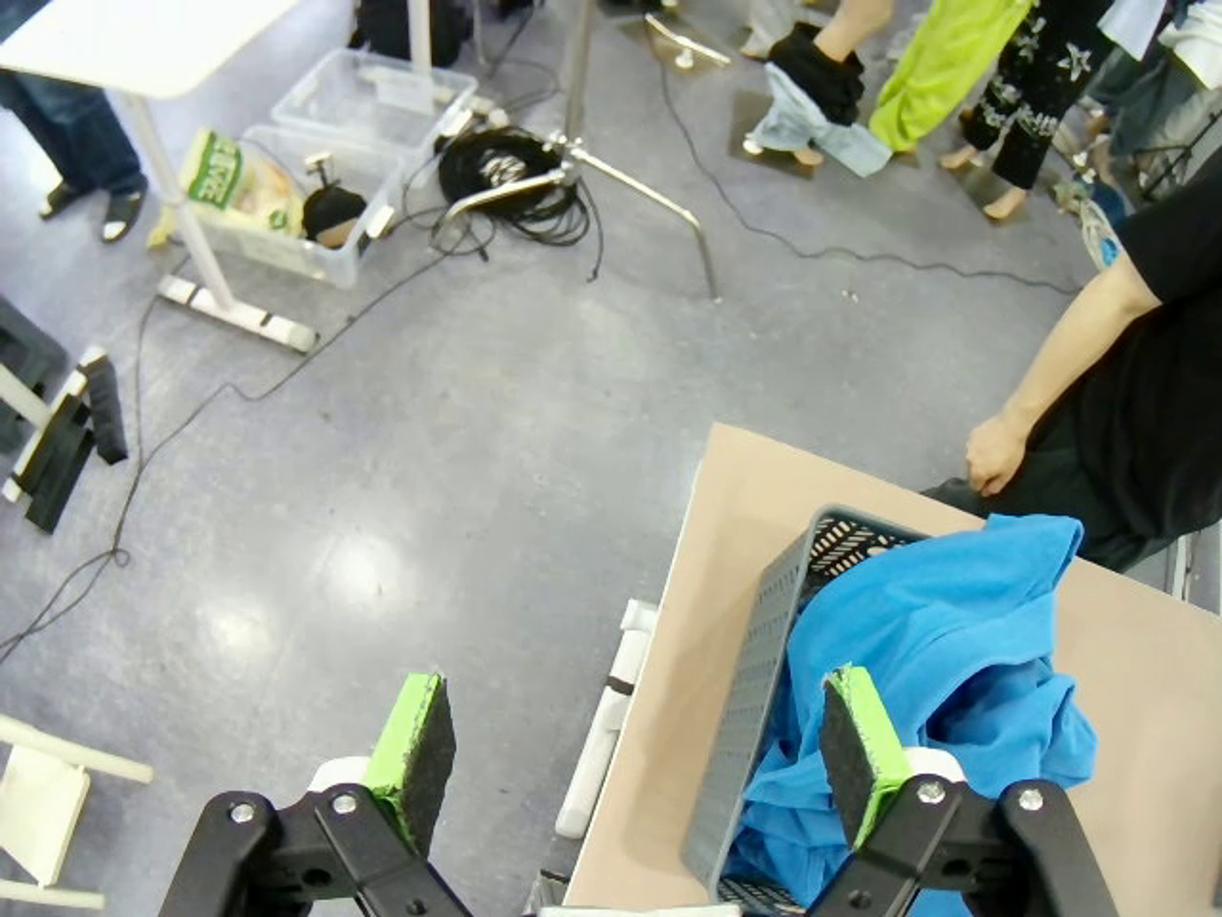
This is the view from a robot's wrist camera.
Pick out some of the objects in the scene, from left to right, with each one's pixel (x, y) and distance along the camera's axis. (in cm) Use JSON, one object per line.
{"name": "clear plastic bin", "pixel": [363, 98], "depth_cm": 191.7}
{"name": "clear plastic bin", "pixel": [377, 174], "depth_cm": 166.7}
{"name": "black cable coil", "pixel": [558, 214], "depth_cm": 179.7}
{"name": "light blue cloth", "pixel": [793, 121], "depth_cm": 185.6}
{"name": "gray plastic basket", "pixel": [837, 541], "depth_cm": 52.3}
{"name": "blue cloth", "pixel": [955, 633], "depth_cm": 34.5}
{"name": "lime green pants", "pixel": [957, 41], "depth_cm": 164.5}
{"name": "black floral pants", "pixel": [1056, 50], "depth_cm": 157.9}

